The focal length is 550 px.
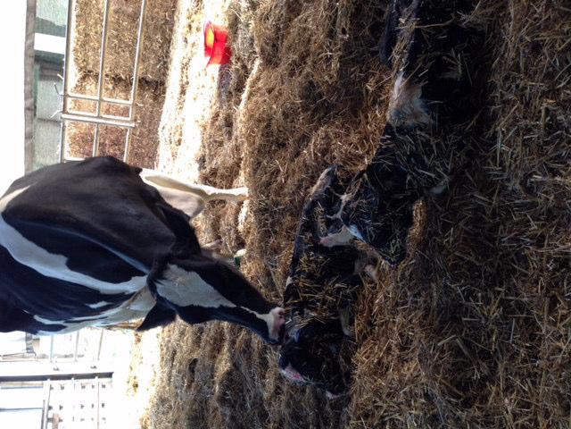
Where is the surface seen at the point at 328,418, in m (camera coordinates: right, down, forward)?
(0.18, 0.84, 2.25)

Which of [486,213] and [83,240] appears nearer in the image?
[486,213]

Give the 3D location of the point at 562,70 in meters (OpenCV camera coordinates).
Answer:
(0.67, -0.35, 1.32)

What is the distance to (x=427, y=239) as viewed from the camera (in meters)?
1.77

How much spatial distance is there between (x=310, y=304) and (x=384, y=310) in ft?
1.06

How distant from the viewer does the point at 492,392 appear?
1486 millimetres

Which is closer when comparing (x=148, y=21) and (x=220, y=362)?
(x=220, y=362)

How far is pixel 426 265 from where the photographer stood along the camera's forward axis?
177 cm

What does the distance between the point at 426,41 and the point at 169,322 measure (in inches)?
55.2

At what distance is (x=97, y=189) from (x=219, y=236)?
1867 mm

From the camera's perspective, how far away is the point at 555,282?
4.42 ft

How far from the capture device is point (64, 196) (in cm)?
186

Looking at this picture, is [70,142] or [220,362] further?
[70,142]

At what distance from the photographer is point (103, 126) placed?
6098 mm

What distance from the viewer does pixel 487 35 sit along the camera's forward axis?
5.14ft

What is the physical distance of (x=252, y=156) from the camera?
3.04 metres

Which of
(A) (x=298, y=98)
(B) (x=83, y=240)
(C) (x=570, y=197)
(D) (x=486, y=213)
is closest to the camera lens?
(C) (x=570, y=197)

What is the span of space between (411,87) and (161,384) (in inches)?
143

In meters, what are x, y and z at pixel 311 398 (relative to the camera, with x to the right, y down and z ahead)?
(0.11, 0.78, 2.33)

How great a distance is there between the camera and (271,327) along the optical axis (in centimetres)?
204

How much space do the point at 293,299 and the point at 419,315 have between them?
612 mm

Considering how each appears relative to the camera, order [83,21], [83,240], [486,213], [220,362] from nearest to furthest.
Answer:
1. [486,213]
2. [83,240]
3. [220,362]
4. [83,21]

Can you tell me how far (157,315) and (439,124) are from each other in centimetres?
124
